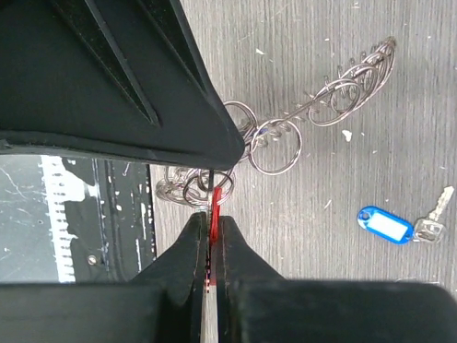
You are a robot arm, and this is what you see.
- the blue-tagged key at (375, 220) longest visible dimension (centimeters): 4.9
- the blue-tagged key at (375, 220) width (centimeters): 2.2
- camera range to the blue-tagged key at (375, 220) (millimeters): 323
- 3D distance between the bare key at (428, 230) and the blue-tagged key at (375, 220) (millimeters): 45
